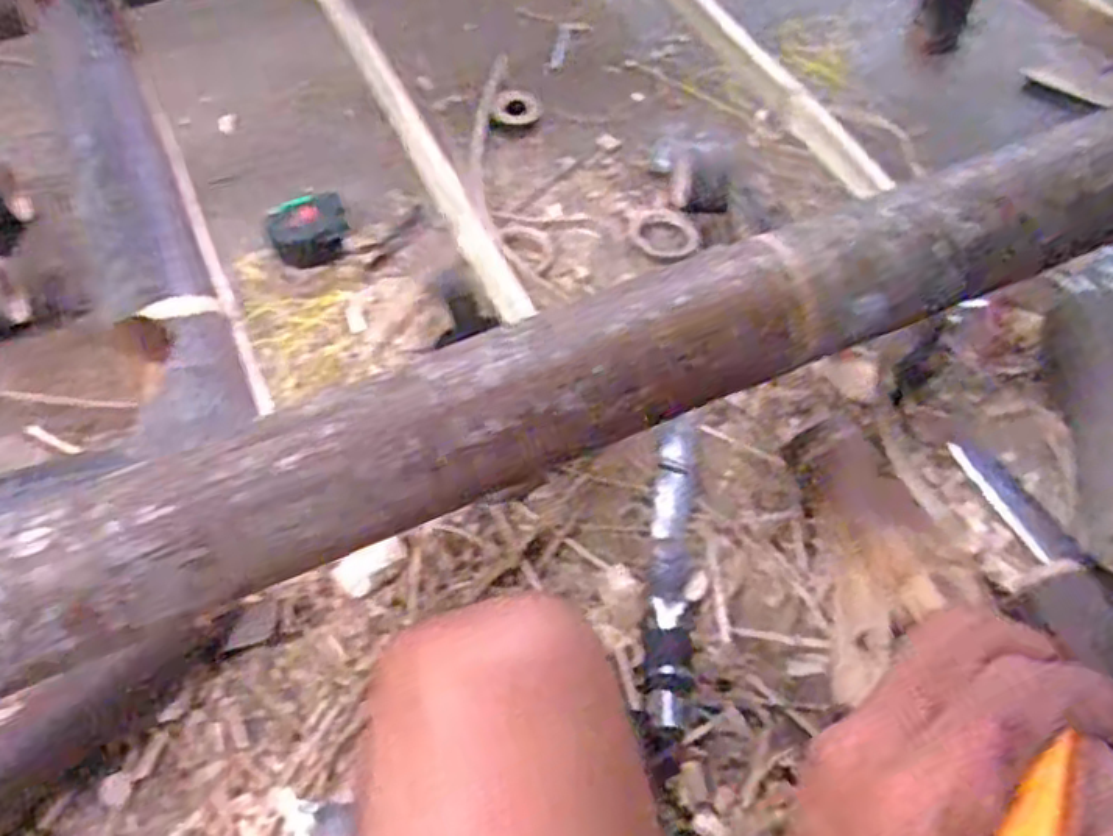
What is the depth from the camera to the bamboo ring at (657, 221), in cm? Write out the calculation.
Opposite edges: (627, 236), (701, 236)
Physical size across the line of sight ≈ 8.0 cm
Size in the image = 701 - 627 = 74 px
Focal length ≈ 930 px
Distance = focal length × physical size / size in the image = 930 × 8.0 / 74 = 100.5 cm
